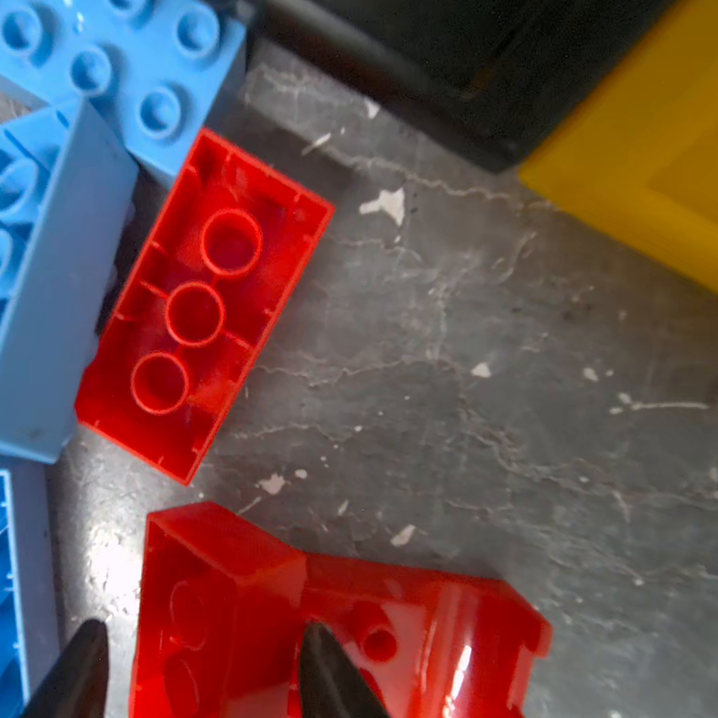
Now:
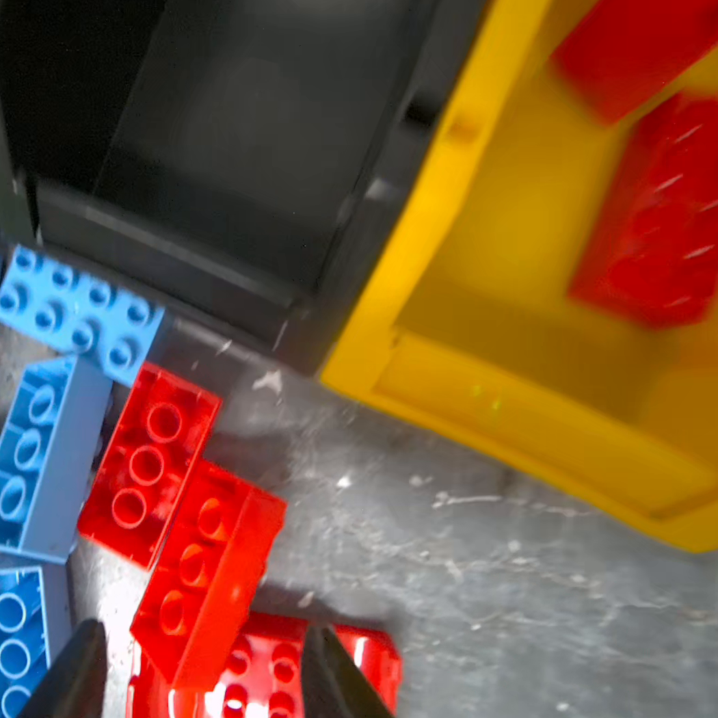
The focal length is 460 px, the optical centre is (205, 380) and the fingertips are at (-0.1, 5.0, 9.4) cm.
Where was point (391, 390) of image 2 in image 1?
[678, 189]
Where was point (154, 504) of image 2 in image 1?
[201, 380]
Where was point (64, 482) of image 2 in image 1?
[52, 324]
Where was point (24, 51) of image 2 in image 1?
out of view
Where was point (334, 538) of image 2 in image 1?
[455, 451]
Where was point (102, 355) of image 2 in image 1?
[126, 112]
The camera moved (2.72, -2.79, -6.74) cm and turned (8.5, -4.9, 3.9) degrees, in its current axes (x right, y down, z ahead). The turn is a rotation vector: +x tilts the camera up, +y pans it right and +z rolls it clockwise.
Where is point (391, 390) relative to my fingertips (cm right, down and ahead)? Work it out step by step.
In image 1: (678, 189)
Lens distortion: small
Without the rotation = (678, 189) rotated by (-8.5, 4.9, -3.9) degrees = (723, 217)
Parallax in x = 723 - 391 = 332 px
Pixels from centre = 723 - 205 = 518 px
Depth = (focal length * move right - pixels from centre * move ahead) / parallax = (460 * 2.72 - 518 * (-6.74)) / 332 = (1251.2 - (-3491.32)) / 332 = 4742.52 / 332 = 14.3 cm
Right of the camera = (x - centre x) * depth / focal length = (391 - 205) * 14.3 / 460 = 5.8 cm
Down from the camera = (y - centre y) * depth / focal length = (390 - 380) * 14.3 / 460 = 0.3 cm
From the fingertips = (right, down, depth) - fingertips = (5.8, 0.3, 14.3) - (-0.1, 5.0, 9.4) = (5.9, -4.7, 4.9) cm
Between the fingers? no
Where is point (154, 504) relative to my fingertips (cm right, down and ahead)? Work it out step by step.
In image 1: (201, 380)
Lens distortion: small
Without the rotation = (201, 380) rotated by (-8.5, 4.9, -3.9) degrees = (243, 448)
Parallax in x = 243 - 154 = 89 px
Pixels from centre = 243 - 205 = 38 px
Depth = (focal length * move right - pixels from centre * move ahead) / parallax = (460 * 2.72 - 38 * (-6.74)) / 89 = (1251.2 - (-256.12)) / 89 = 1507.32 / 89 = 16.9 cm
Right of the camera: about -1.9 cm
Down from the camera: about 4.3 cm
From the fingertips = (right, down, depth) - fingertips = (-1.9, 4.3, 16.9) - (-0.1, 5.0, 9.4) = (-1.8, -0.7, 7.5) cm
Between the fingers? no
